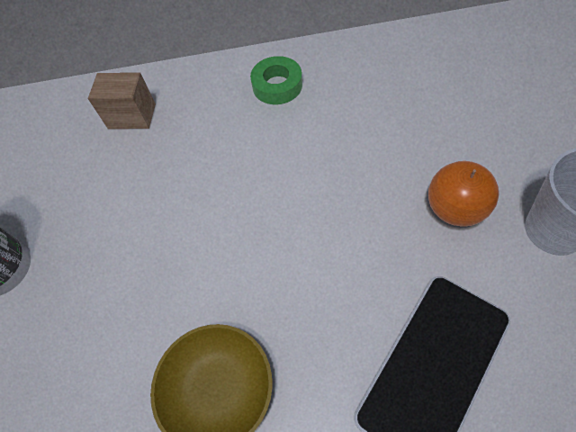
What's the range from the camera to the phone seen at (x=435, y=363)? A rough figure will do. I'd estimate 37cm.
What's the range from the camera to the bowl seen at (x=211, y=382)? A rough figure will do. I'd estimate 38cm.
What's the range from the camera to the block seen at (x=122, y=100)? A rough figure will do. I'd estimate 49cm.
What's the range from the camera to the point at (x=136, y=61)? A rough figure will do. I'd estimate 195cm.
